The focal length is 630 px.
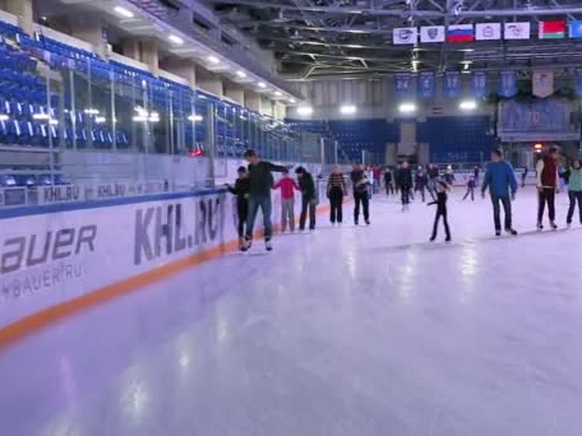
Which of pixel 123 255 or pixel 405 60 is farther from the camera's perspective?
pixel 405 60

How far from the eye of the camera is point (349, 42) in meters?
33.8

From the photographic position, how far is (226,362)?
3972 millimetres

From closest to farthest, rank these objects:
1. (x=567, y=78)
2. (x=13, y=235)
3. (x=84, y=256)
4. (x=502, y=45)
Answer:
(x=13, y=235), (x=84, y=256), (x=502, y=45), (x=567, y=78)

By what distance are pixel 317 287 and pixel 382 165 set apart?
1423 inches

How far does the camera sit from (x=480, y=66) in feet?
134

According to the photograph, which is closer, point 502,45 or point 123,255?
point 123,255

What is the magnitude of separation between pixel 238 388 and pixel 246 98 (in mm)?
31634

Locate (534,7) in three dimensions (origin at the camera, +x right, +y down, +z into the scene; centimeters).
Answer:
(1076, -935, 2740)

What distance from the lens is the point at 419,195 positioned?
27.9 metres

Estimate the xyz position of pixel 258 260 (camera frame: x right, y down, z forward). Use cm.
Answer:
(-45, 60, 875)

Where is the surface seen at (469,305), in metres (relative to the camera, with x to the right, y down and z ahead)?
(1.56, 0.77, 5.44)

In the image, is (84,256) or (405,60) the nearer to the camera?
(84,256)

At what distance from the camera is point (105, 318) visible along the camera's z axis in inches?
212

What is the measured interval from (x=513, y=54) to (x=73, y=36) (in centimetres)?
2660

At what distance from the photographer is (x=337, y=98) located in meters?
43.9

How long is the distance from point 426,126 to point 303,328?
132ft

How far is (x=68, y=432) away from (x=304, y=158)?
16.8 metres

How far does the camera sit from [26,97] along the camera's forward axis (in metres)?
7.19

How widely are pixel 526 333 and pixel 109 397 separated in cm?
287

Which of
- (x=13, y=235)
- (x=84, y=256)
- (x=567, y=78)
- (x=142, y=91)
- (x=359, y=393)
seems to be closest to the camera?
(x=359, y=393)

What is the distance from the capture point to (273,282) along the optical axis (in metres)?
6.93

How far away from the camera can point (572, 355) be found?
391 cm
